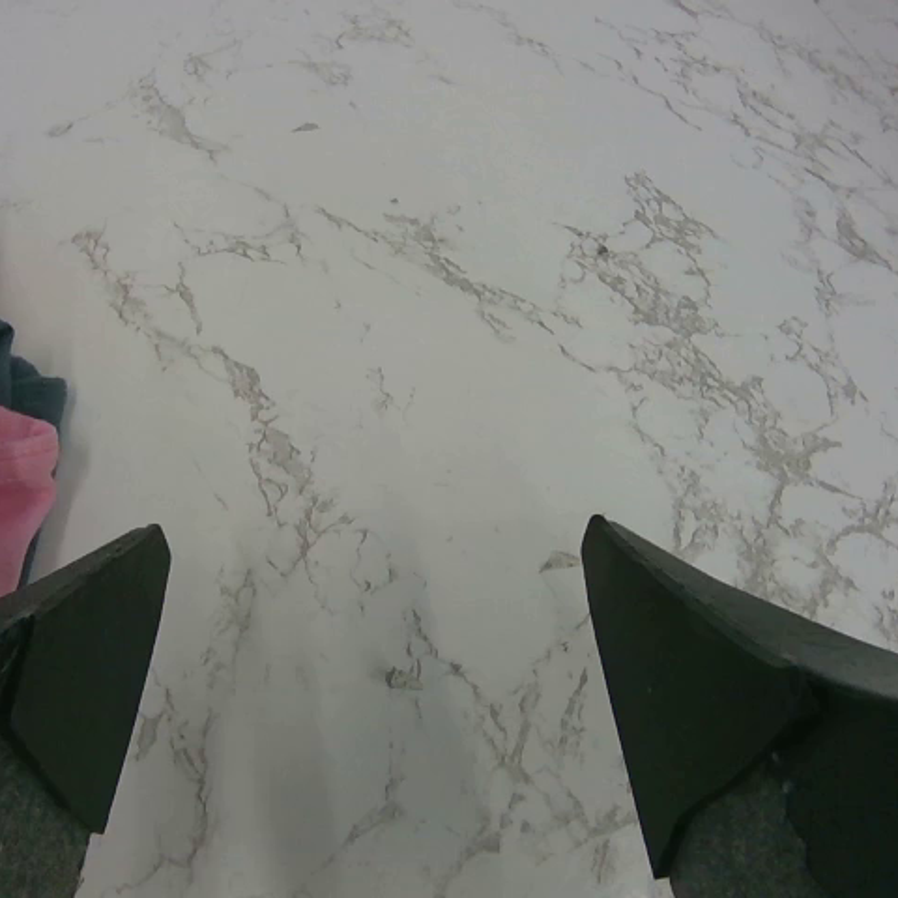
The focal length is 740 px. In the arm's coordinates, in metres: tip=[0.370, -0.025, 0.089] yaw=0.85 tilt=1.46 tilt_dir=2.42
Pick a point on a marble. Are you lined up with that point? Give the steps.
Marble: pixel (401, 289)
Spot straight below the gripper: (374, 659)
Gap right in the image ≈ 0.009 m
Gap up in the image ≈ 0.144 m
Image right, in the arm's axes = (cos(yaw), sin(yaw)) = (cos(0.85), sin(0.85)) = (0.660, 0.751)
Image up, in the arm's axes = (-sin(yaw), cos(yaw)) = (-0.751, 0.660)
Move = gap right × image right + gap up × image up = 0.009 × (0.660, 0.751) + 0.144 × (-0.751, 0.660) = (-0.102, 0.102) m
Target = tip + move = (0.370, -0.025) + (-0.102, 0.102) = (0.268, 0.077) m
Length of the move = √((-0.102)² + 0.102²) = 0.144 m
Lined up (within 0.02 m)? 0.144 ≥ 0.02, so no
